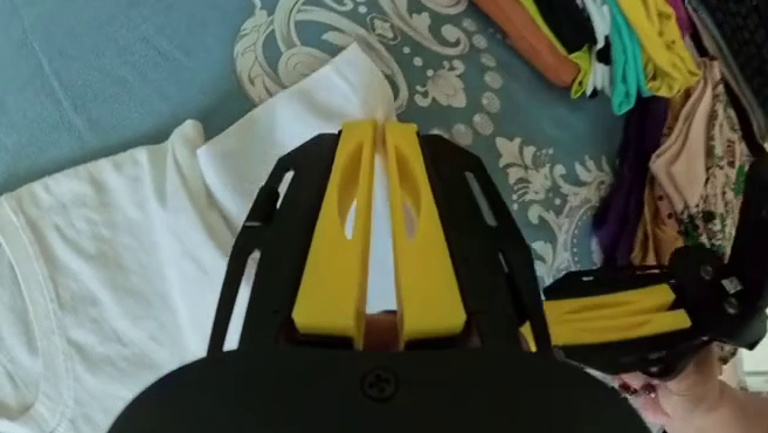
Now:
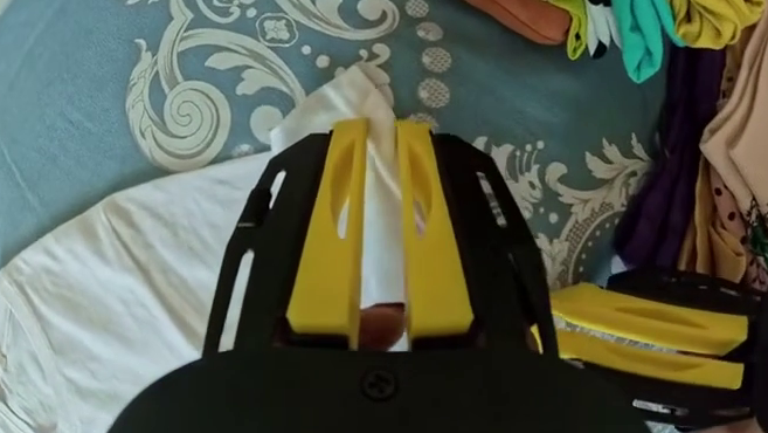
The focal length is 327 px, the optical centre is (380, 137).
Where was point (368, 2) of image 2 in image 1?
[448, 29]
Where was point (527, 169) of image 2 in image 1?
[543, 165]
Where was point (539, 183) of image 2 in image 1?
[550, 176]
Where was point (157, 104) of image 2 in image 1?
[271, 58]
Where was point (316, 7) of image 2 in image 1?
[412, 21]
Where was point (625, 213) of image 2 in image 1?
[599, 207]
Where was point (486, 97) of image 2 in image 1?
[521, 112]
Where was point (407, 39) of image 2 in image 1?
[474, 61]
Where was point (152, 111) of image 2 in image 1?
[265, 63]
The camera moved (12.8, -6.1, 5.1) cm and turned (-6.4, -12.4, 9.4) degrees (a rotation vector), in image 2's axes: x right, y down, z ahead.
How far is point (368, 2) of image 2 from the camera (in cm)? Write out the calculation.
Same point in image 1: (448, 29)
Lens distortion: small
Without the rotation = (448, 29) rotated by (6.4, 12.4, -9.4) degrees = (507, -40)
Disparity in x = 507 − 368 = 139 px
Pixels from centre = 507 − 380 = 127 px
Depth = (focal length × move right − pixels from centre × move ahead) ÷ disparity = (327 × 12.8 − 127 × 5.1) ÷ 139 = (4185.6 − 647.7) ÷ 139 = 3537.9 ÷ 139 = 25.5 cm
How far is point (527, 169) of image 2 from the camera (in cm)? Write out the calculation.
Same point in image 1: (543, 165)
Lens distortion: too large to triangulate
Depth by eye ≈ 21.9 cm
